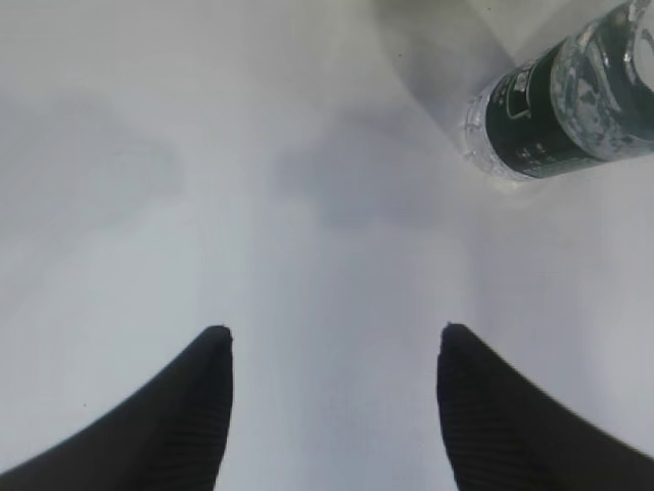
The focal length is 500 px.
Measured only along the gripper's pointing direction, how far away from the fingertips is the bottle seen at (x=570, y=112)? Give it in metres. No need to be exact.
around 0.09 metres
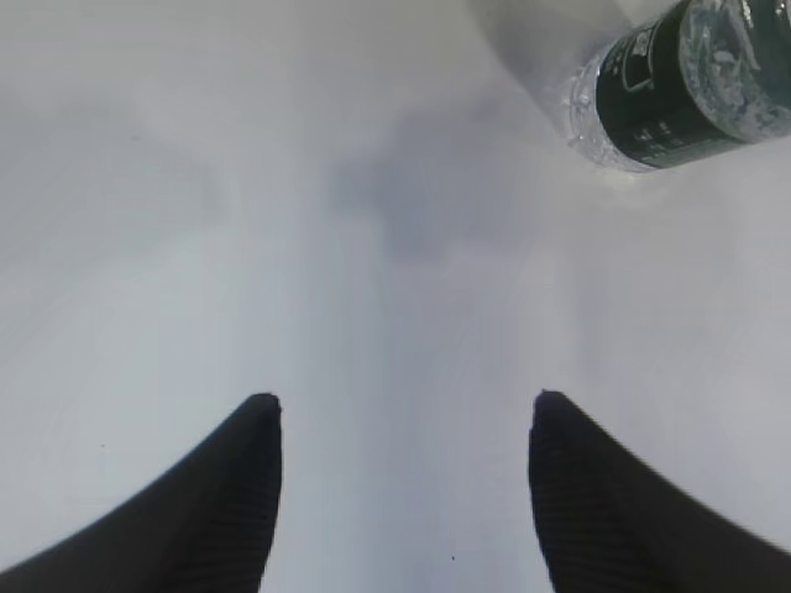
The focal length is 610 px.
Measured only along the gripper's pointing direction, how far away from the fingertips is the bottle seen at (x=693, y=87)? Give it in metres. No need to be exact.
around 0.09 metres
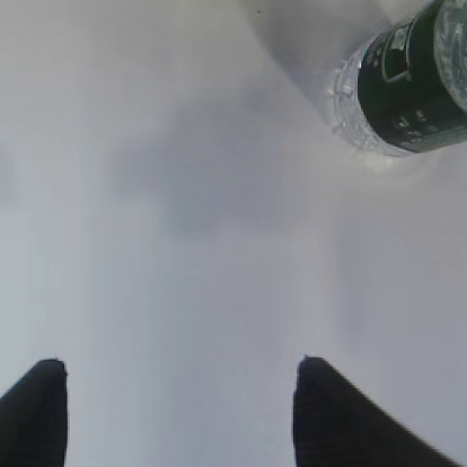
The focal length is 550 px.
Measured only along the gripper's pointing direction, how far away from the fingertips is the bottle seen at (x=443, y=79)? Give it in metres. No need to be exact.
around 0.10 metres
